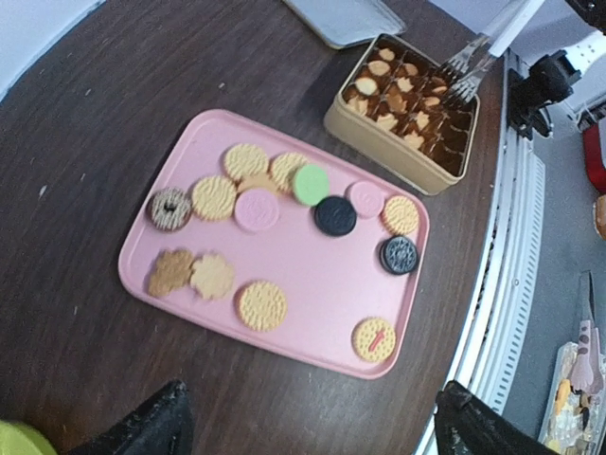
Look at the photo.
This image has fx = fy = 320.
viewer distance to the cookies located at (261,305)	11.8 in
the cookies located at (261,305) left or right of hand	left
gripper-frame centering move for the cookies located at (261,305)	2.0 in to the left; 3.8 in down
